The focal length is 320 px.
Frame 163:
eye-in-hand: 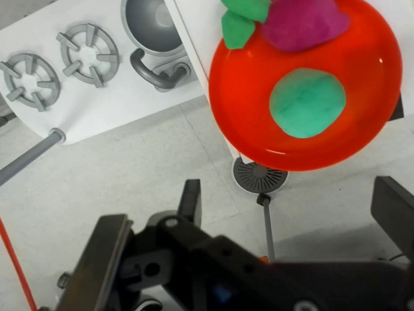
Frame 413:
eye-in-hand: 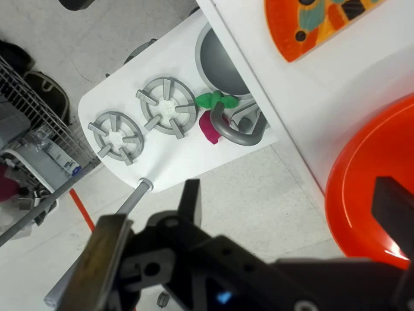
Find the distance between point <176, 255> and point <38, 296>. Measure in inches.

Roughly 108.8in

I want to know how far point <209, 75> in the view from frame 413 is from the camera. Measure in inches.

Roughly 25.7in

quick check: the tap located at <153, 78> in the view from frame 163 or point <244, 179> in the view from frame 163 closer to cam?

The tap located at <153, 78> in the view from frame 163

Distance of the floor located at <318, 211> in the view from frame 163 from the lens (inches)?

Roughly 51.2in

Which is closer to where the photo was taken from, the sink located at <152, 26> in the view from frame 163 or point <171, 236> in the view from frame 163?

Point <171, 236> in the view from frame 163

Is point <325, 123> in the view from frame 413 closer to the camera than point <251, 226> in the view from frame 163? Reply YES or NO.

YES

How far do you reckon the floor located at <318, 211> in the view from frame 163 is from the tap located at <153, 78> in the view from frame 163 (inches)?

Roughly 38.9in

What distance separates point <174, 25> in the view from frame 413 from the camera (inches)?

Roughly 43.3in

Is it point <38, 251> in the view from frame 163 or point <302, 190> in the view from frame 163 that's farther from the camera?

Point <38, 251> in the view from frame 163

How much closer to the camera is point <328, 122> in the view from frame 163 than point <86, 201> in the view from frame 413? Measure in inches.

57.0in

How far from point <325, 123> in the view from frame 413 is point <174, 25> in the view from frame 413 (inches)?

Roughly 39.0in

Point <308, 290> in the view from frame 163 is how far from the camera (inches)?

Roughly 2.9in

